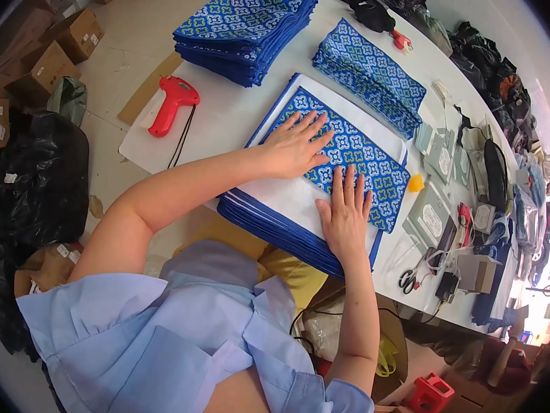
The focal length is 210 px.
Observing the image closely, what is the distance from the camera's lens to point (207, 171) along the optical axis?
258 mm

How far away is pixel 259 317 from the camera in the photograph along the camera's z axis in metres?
0.262

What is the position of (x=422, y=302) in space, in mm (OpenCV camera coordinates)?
(410, 266, 435)

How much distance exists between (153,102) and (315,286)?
23.11 inches

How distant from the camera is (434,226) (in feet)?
1.428

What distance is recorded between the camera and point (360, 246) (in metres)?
0.311

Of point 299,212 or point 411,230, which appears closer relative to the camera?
point 299,212

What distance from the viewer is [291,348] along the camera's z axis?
0.237 m

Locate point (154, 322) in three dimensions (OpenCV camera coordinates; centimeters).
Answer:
(-10.5, 10.4, 14.4)

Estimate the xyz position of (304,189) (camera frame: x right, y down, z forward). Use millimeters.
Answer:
(49, -28, 348)

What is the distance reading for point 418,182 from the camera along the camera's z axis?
1.392 ft

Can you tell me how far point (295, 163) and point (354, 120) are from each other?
0.190m

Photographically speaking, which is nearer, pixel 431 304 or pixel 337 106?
pixel 337 106

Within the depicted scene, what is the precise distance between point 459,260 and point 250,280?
0.653 meters

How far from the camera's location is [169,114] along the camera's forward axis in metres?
0.324

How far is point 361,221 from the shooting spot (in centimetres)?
34.3

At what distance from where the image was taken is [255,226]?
0.328 metres

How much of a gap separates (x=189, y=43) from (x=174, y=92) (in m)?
0.104

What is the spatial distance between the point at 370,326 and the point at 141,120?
0.546 metres

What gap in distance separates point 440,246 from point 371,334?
337mm

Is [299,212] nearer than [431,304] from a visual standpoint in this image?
Yes
